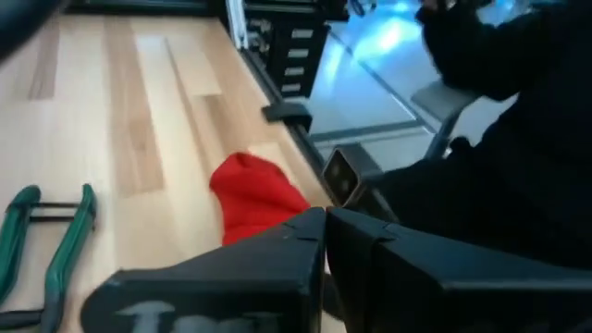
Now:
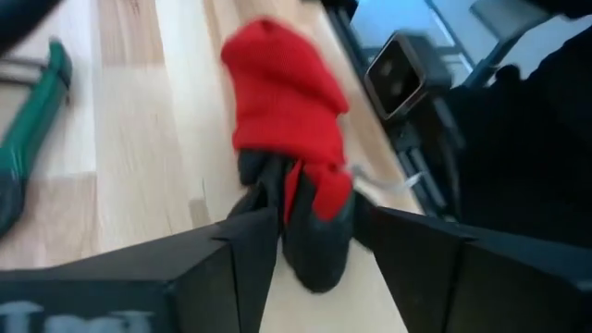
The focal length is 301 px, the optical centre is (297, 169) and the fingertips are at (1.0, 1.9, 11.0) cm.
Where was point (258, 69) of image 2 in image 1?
[238, 194]
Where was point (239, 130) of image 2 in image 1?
[226, 237]
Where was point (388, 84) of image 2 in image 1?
[339, 182]
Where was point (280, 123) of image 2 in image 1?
[256, 229]
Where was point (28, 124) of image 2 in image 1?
[67, 250]
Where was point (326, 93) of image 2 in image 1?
[290, 203]
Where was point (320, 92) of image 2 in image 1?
[285, 202]
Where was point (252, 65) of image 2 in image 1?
[233, 191]
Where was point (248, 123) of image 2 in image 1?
[233, 231]
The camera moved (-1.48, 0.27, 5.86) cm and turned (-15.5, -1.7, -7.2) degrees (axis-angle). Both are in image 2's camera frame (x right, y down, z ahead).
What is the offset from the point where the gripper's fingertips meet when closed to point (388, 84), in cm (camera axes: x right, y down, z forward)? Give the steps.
Match in image 1: (339, 182)
Lens distortion: small
Corrected for the turn = (339, 182) rotated by (15.5, 1.7, 7.2) degrees = (352, 105)
Shift in x = 352 - 388 = -36 px
Pixels from centre = 352 - 297 = 55 px
Depth = (focal length * move right - pixels from centre * move ahead) / shift = (301 * (-1.48) - 55 * 5.86) / (-36) = (-445.48 - 322.3) / (-36) = -767.78 / (-36) = 21.3 cm
Right of the camera = (x - centre x) * depth / focal length = (388 - 297) * 21.3 / 301 = 6.4 cm
Down from the camera = (y - centre y) * depth / focal length = (84 - 169) * 21.3 / 301 = -6.0 cm
Offset = (right, down, depth) - fingertips = (6.4, -6.0, 21.3) - (1.0, 1.9, 11.0) = (5.4, -7.9, 10.3) cm
Between the fingers? no
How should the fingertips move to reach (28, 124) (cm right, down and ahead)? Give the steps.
Match in image 1: (67, 250)
Lens distortion: small
Corrected for the turn = (67, 250) rotated by (15.5, 1.7, 7.2) degrees = (83, 139)
Shift in x = 83 - 28 = 55 px
Pixels from centre = 83 - 297 = -214 px
Depth = (focal length * move right - pixels from centre * move ahead) / shift = (301 * (-1.48) - (-214) * 5.86) / 55 = (-445.48 - (-1254.04)) / 55 = 808.56 / 55 = 14.7 cm
Right of the camera ≈ -13.4 cm
Down from the camera ≈ -2.2 cm
Offset = (right, down, depth) - fingertips = (-13.4, -2.2, 14.7) - (1.0, 1.9, 11.0) = (-14.4, -4.1, 3.7) cm
Between the fingers? no
